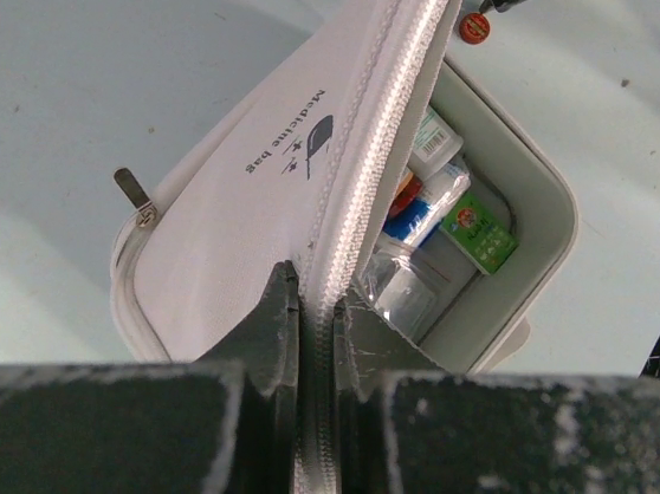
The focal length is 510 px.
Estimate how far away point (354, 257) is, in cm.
11.4
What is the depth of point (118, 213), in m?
0.371
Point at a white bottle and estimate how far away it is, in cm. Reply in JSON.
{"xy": [435, 142], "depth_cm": 37.0}
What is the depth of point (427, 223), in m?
0.380
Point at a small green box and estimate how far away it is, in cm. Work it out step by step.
Pixel: (474, 231)
Edge pixels: (453, 209), (504, 260)
Apparent size = √((504 − 453)² + (260 − 209)²) = 72 px
True size ≈ 5.5 cm
Depth = focal length × true size / apparent size = 510 × 5.5 / 72 = 39.0 cm
